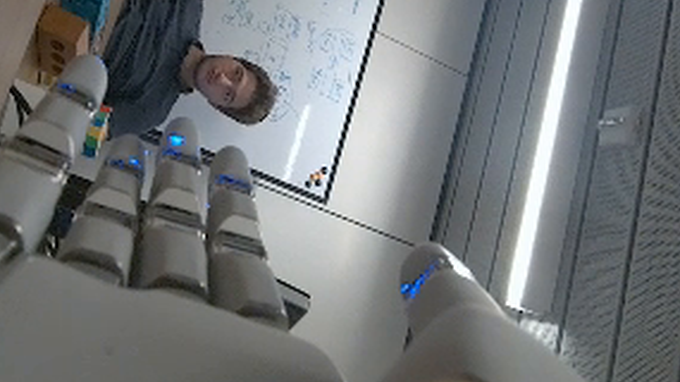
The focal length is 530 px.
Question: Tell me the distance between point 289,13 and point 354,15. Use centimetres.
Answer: 29

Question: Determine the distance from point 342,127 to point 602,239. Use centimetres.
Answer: 100

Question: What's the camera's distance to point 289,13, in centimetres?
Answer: 216

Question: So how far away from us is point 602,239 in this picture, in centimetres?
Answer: 180

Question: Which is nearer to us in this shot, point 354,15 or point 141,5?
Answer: point 141,5

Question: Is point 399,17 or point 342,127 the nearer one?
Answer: point 342,127

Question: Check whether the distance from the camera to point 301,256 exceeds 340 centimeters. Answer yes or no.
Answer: no

